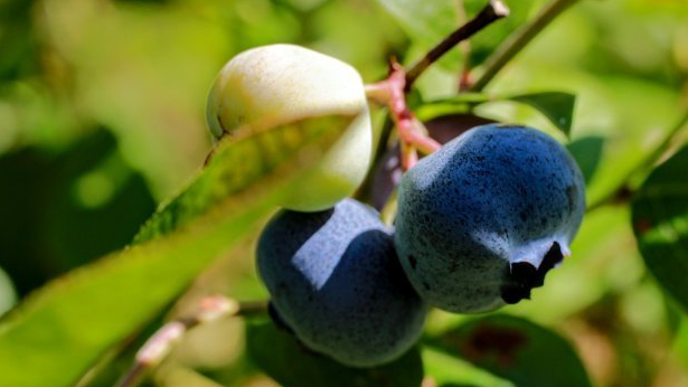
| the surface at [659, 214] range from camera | 0.120 m. |
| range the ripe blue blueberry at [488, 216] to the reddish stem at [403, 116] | 0.015 m. |
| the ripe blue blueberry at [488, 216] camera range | 0.090 m. |
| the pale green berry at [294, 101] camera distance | 0.093 m. |
